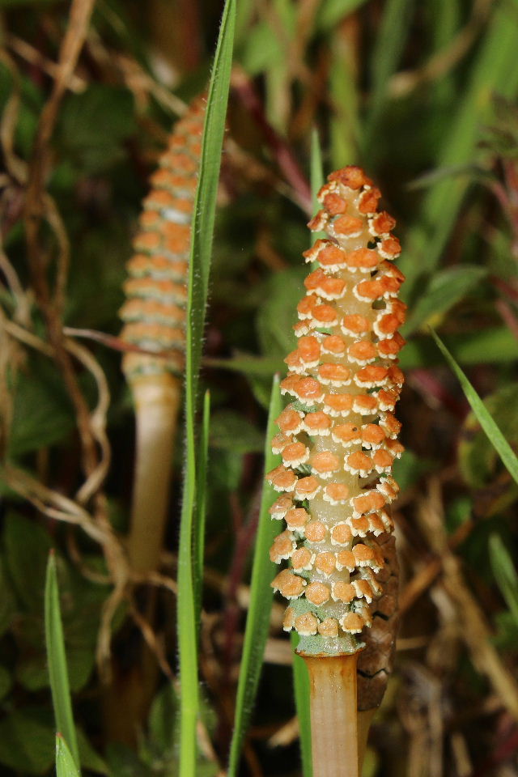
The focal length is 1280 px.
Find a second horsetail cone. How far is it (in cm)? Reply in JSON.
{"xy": [340, 425], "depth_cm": 8.6}
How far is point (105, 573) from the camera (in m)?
0.13
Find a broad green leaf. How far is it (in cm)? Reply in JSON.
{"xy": [257, 597], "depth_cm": 9.6}
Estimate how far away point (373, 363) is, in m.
0.09
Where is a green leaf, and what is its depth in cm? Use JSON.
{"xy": [58, 660], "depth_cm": 9.6}
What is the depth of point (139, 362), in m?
0.12
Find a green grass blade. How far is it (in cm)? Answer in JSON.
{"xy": [201, 505], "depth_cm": 9.6}
